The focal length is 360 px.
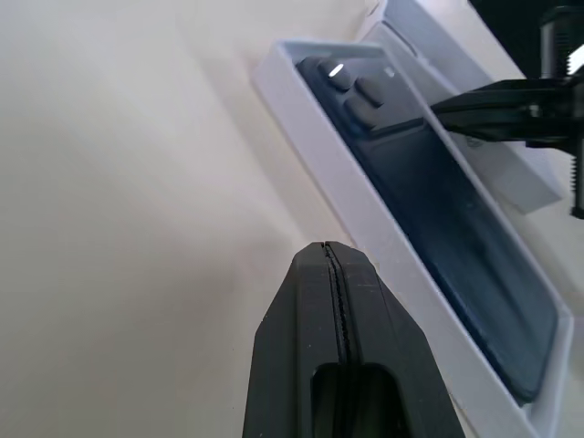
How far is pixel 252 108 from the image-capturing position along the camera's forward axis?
15.3 cm

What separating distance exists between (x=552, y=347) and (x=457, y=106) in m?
0.138

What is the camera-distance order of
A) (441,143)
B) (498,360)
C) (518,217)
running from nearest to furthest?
1. (498,360)
2. (441,143)
3. (518,217)

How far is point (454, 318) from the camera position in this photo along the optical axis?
4.57 inches

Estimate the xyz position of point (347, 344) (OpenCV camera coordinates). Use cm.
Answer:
(0.9, 2.1, 6.0)

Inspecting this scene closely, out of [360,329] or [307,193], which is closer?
[360,329]

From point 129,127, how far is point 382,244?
3.73 inches

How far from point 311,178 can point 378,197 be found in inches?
1.17

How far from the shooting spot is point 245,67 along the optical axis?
16.3 cm

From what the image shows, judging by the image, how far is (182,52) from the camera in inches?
5.81

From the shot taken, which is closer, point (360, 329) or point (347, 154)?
point (360, 329)

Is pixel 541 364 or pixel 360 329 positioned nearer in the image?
pixel 360 329

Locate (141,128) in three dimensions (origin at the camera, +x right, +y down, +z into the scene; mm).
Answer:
(-51, -31, 120)

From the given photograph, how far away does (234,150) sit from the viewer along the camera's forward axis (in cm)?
13.6

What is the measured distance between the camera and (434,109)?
0.718 feet

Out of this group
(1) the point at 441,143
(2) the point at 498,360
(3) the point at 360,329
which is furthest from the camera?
(1) the point at 441,143

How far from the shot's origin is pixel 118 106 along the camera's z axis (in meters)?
0.120

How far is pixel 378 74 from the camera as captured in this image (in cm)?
16.8

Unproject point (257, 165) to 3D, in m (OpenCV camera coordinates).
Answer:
(-0.014, -0.021, 0.139)

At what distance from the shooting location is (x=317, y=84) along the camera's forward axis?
0.142 meters

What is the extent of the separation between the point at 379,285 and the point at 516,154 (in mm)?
225

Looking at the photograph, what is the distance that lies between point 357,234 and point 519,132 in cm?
14.1
